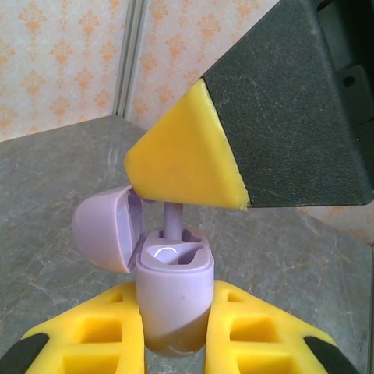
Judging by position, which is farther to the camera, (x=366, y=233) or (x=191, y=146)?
(x=366, y=233)

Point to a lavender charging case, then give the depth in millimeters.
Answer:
(174, 293), 69 millimeters

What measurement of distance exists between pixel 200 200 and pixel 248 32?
0.044 metres

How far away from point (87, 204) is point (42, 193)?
0.468 meters

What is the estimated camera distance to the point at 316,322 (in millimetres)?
431

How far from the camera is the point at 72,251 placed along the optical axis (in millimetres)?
414

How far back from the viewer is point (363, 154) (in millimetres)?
88

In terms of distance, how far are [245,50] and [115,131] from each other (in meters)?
0.723

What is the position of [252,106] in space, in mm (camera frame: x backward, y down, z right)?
(-77, -20, 16)

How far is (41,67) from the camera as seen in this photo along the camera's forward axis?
62.5 centimetres

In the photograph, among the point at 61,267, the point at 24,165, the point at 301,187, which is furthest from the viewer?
the point at 24,165

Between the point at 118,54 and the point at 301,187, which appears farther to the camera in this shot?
the point at 118,54

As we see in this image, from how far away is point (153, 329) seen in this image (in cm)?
7.1

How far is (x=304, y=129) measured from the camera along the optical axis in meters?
0.078

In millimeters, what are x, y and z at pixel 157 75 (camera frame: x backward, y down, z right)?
(-808, -294, -78)

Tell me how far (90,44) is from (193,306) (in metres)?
0.766

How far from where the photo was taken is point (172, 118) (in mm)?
82

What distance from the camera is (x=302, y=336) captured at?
62 millimetres
